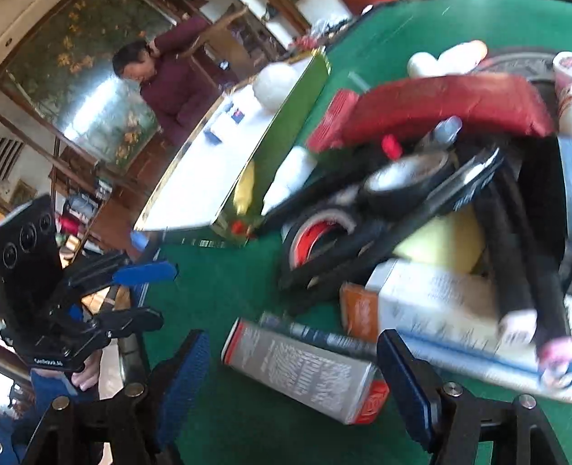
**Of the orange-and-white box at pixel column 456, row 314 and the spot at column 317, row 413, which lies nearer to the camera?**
orange-and-white box at pixel column 456, row 314

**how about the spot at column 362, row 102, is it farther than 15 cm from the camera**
Yep.

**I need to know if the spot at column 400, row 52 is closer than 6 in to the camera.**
Nope.

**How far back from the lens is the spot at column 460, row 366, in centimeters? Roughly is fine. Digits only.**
9

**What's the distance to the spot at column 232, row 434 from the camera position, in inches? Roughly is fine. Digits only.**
6

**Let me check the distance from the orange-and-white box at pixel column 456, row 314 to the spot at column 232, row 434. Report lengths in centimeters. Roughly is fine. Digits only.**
15

